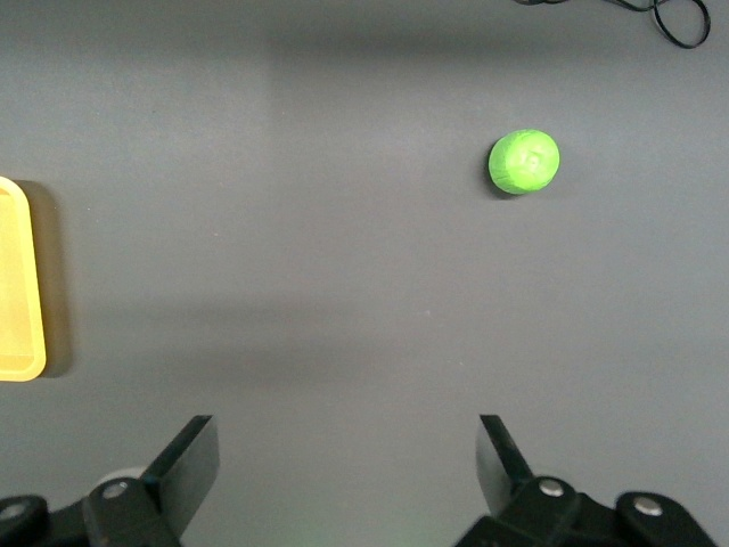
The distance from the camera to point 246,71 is 518 mm.
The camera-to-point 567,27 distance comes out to 509 mm.
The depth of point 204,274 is 568 mm.
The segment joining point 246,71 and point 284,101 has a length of 56 mm.
